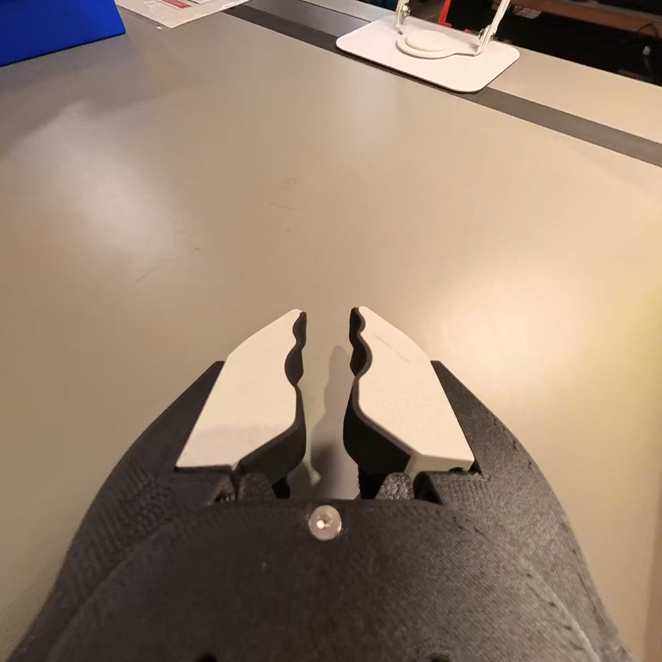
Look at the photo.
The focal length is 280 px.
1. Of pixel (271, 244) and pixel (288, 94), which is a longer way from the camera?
pixel (288, 94)
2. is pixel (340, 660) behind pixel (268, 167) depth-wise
no
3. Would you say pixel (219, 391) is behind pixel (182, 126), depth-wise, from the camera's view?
no
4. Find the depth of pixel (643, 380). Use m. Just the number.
0.177
